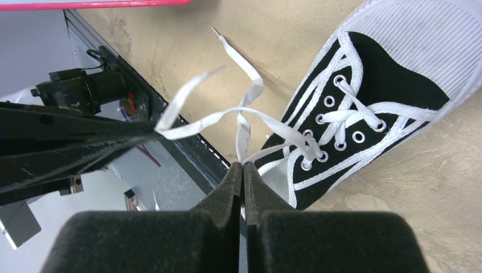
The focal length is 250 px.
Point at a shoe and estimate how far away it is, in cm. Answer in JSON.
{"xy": [394, 72], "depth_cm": 14.9}
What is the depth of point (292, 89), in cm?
25.4
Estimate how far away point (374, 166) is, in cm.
22.6
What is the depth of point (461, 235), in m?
0.198
